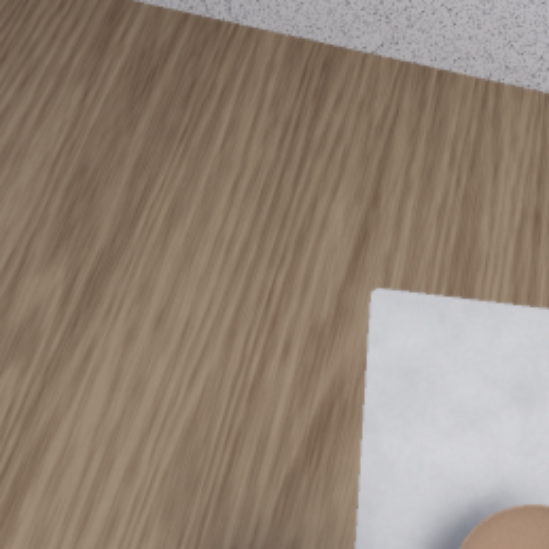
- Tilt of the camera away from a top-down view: 35 deg
